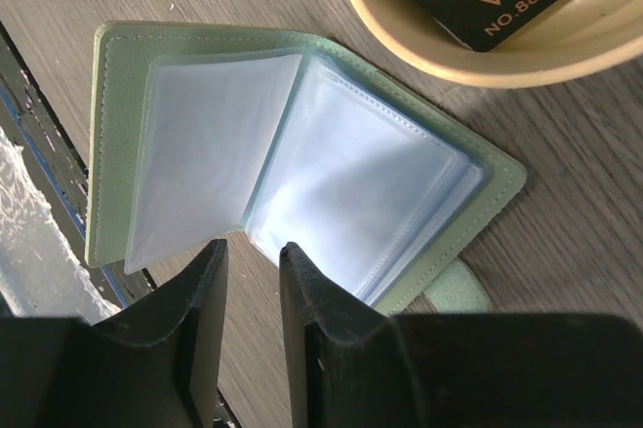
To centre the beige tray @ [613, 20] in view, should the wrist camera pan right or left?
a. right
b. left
a
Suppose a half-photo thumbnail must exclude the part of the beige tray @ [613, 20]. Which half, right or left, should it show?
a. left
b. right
a
